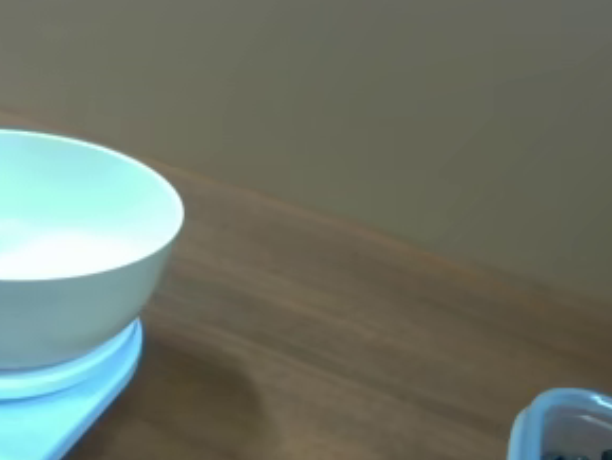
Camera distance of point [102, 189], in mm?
401 mm

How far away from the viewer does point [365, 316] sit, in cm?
50.3 cm

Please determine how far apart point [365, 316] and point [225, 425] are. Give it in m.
0.164 m

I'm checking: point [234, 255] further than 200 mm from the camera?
yes

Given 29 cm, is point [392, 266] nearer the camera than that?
no

